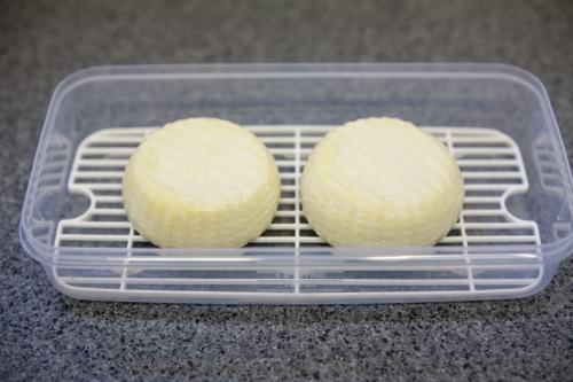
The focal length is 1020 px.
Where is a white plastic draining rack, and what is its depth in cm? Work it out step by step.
Location: (293, 232)
Endpoints: (56, 235), (534, 228)
Size in the image = sqrt((534 - 56)^2 + (235 - 228)^2) = 478 px
Actual size ≈ 25.2 cm
Depth = focal length * actual size / size in the image = 1020 * 25.2 / 478 = 53.8 cm
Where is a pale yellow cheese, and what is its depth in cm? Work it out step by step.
Location: (381, 185)
Endpoints: (301, 181), (463, 189)
Size in the image = sqrt((463 - 301)^2 + (189 - 181)^2) = 162 px
Actual size ≈ 8.2 cm
Depth = focal length * actual size / size in the image = 1020 * 8.2 / 162 = 51.6 cm
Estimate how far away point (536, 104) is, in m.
0.57
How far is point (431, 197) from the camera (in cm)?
50.7
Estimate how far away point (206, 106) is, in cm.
60.4
